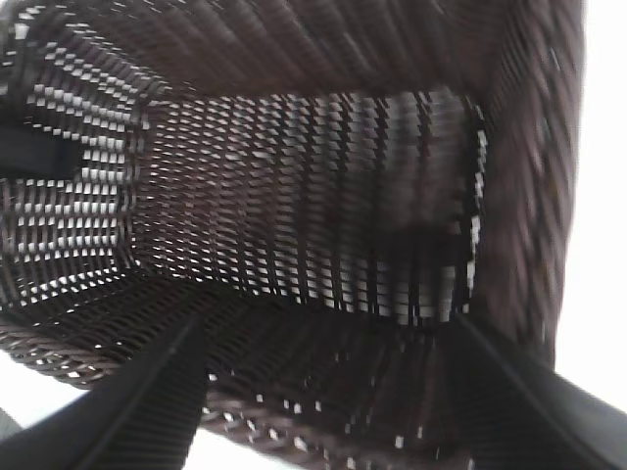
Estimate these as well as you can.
Input: Report the depth value at pixel <309, 149>.
Output: 30.1 cm
Input: Taking 10 cm as the threshold, is pixel <511, 397> beyond it from the camera? Write 1 for yes and 0 for no.
Output: 0
Input: How far off is pixel <134, 227> from whoever took this picture?
Output: 35.8 cm
Input: Straight-line distance, pixel <511, 397> to pixel <606, 128>?
Output: 24.4 cm
Input: the depth at pixel <396, 233>?
Output: 27.4 cm
Input: Give me the range from the camera to pixel <470, 321>.
Output: 11.0 cm
Input: Can you estimate how far pixel <396, 233> is from pixel <309, 149>?
Output: 7.4 cm
Input: Distance of pixel <606, 128> from the lens?
Output: 27.7 cm
